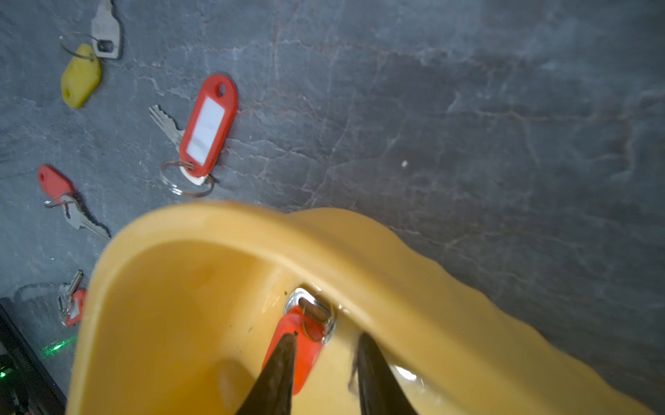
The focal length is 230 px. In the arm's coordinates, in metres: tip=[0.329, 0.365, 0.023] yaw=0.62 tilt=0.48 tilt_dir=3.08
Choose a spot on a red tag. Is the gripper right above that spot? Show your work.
Red tag: at (294, 323)
Spot straight below the gripper: (333, 327)
Gap right in the picture ≈ -0.015 m
Gap up in the picture ≈ 0.001 m
Picture right, in the arm's axes = (cos(yaw), sin(yaw)) = (cos(0.62), sin(0.62)) = (0.814, 0.581)
Picture up, in the arm's axes = (-sin(yaw), cos(yaw)) = (-0.581, 0.814)
Move = gap right × picture right + gap up × picture up = -0.015 × (0.814, 0.581) + 0.001 × (-0.581, 0.814) = (-0.013, -0.008) m
Goal = tip + move = (0.329, 0.365) + (-0.013, -0.008) = (0.316, 0.357) m
Distance to move = √((-0.013)² + (-0.008)²) = 0.015 m
Lined up (within 0.02 m)? 0.015 < 0.02, so yes
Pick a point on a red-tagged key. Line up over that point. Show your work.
Red-tagged key: at (213, 114)
Spot straight below the gripper: (333, 327)
Gap right in the picture ≈ -0.062 m
Gap up in the picture ≈ 0.086 m
Picture right, in the arm's axes = (cos(yaw), sin(yaw)) = (cos(0.62), sin(0.62)) = (0.814, 0.581)
Picture up, in the arm's axes = (-sin(yaw), cos(yaw)) = (-0.581, 0.814)
Move = gap right × picture right + gap up × picture up = -0.062 × (0.814, 0.581) + 0.086 × (-0.581, 0.814) = (-0.100, 0.034) m
Goal = tip + move = (0.329, 0.365) + (-0.100, 0.034) = (0.229, 0.399) m
Distance to move = √((-0.100)² + 0.034²) = 0.106 m
Lined up to begin with (within 0.02 m)? 0.106 ≥ 0.02, so no
